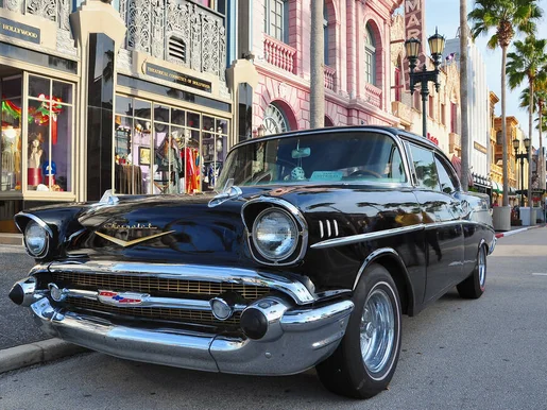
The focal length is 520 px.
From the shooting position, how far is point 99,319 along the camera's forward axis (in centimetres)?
282

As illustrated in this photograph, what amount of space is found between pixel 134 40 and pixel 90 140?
2.55 meters

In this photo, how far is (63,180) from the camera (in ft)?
33.0

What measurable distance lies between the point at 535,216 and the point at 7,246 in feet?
107

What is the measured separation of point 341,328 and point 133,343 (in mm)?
1033

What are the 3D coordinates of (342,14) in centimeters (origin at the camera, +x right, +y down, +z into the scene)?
(247, -681, 1864)

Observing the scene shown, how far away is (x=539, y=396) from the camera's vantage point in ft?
9.73

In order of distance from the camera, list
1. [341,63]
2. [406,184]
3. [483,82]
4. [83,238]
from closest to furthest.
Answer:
[83,238], [406,184], [341,63], [483,82]

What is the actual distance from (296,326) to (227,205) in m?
0.74

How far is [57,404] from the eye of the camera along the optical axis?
2.88 m

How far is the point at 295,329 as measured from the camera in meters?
2.35

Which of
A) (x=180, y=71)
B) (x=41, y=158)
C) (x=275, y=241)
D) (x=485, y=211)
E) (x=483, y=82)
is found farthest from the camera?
(x=483, y=82)

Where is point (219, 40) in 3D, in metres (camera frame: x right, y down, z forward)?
(-1.41, -4.27, 13.55)

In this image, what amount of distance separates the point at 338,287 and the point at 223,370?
2.24 feet

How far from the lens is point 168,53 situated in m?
12.1

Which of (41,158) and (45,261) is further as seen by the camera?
(41,158)

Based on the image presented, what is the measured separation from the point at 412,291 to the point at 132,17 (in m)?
9.89

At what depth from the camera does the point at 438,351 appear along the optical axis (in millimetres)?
3858

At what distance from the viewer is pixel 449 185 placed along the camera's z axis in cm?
493

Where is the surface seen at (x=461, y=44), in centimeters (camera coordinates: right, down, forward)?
(685, -587, 1905)

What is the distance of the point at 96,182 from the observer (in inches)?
409
